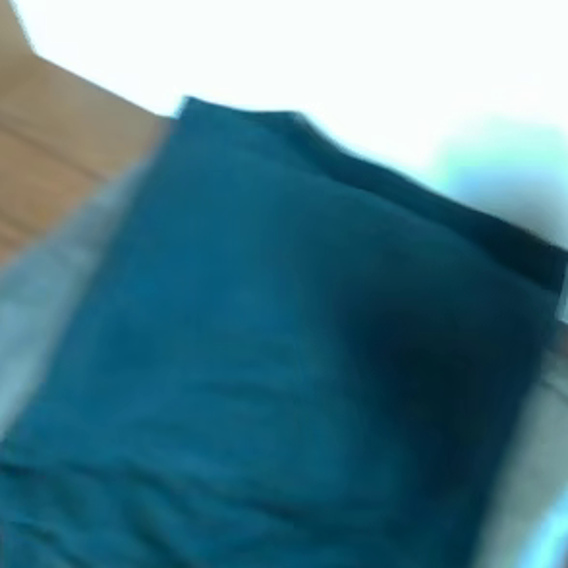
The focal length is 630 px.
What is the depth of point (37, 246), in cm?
41.2
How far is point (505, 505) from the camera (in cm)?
32.7
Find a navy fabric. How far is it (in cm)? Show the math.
Pixel: (252, 449)
Opposite edges: (76, 313), (482, 520)
Span in the image = sqrt((482 - 76)^2 + (520 - 313)^2) = 456 px
Physical span ≈ 25.1 cm
Distance = focal length * physical span / span in the image = 630 * 25.1 / 456 = 34.7 cm
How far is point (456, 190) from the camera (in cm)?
37.0
